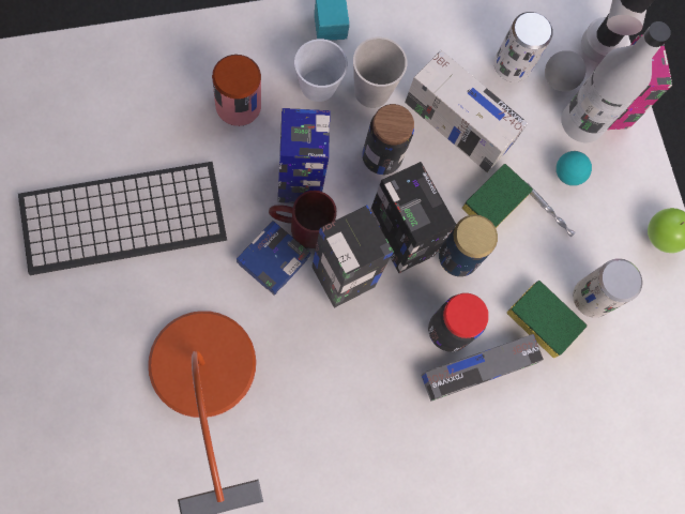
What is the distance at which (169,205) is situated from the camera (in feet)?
4.539

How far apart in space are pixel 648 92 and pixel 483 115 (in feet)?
0.825

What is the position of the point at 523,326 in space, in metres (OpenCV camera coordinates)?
(0.281, 0.107, 1.382)

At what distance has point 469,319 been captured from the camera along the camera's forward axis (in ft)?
4.152

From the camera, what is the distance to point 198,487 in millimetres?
1293

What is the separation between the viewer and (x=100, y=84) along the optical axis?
144.4cm

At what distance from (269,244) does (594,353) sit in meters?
0.535

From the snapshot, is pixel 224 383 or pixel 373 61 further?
pixel 373 61

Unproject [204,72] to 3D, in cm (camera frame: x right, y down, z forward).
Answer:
(-22.6, -30.3, 146.6)

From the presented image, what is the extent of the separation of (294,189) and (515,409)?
475 millimetres

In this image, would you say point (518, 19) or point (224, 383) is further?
point (518, 19)

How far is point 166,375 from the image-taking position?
1314mm

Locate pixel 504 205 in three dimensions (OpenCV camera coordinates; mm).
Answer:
(257, -82, 1414)

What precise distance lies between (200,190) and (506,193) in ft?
1.587

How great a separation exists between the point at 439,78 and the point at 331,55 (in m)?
0.180

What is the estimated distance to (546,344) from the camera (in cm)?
136.7

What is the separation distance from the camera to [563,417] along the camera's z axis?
1367 mm

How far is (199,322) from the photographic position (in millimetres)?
1338

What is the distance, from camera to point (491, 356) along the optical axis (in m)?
1.345

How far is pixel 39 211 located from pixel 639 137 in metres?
0.982
